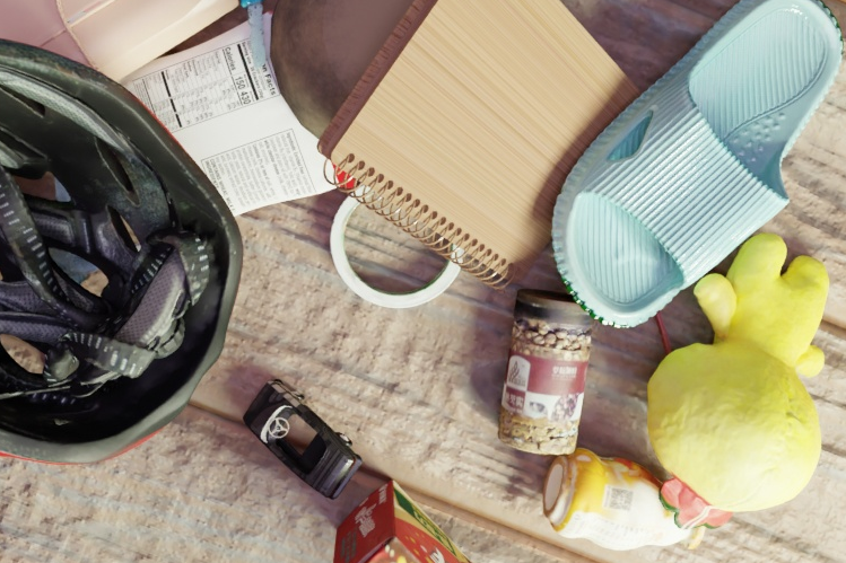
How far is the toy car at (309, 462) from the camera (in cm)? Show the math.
Opposite edges: (256, 393), (348, 481)
Actual size ≈ 8.8 cm
Apparent size = √((348 - 256)² + (481 - 393)²) = 127 px
Focal length ≈ 1040 px
Distance = focal length × actual size / apparent size = 1040 × 8.8 / 127 = 72.1 cm
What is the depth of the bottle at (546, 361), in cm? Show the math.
Opposite edges: (558, 292), (534, 453)
Actual size ≈ 11.3 cm
Apparent size = √((558 - 534)² + (453 - 292)²) = 163 px
Distance = focal length × actual size / apparent size = 1040 × 11.3 / 163 = 72.1 cm
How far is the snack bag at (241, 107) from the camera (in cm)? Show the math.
Opposite edges: (183, 50), (278, 203)
Actual size ≈ 12.3 cm
Apparent size = √((278 - 183)² + (203 - 50)²) = 180 px
Distance = focal length × actual size / apparent size = 1040 × 12.3 / 180 = 71.1 cm
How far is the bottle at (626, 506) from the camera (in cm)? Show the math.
Opposite edges: (543, 488), (693, 528)
Actual size ≈ 10.8 cm
Apparent size = √((693 - 543)² + (528 - 488)²) = 155 px
Distance = focal length × actual size / apparent size = 1040 × 10.8 / 155 = 72.5 cm
